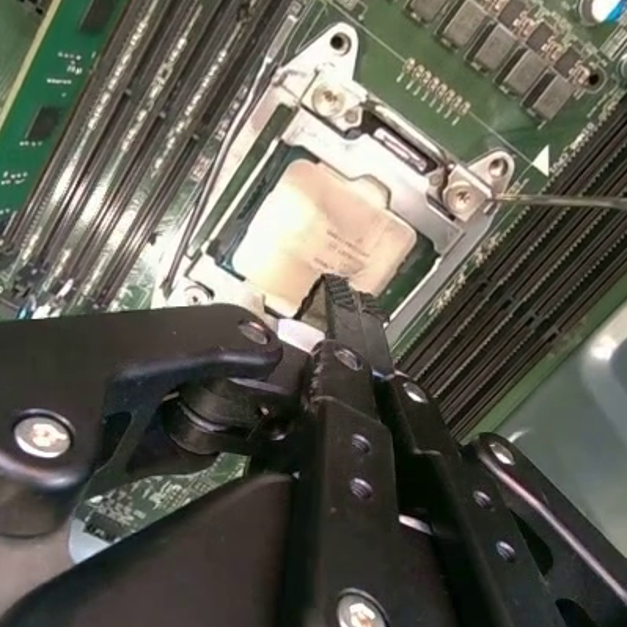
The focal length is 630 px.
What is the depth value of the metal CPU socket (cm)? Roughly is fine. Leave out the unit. 18
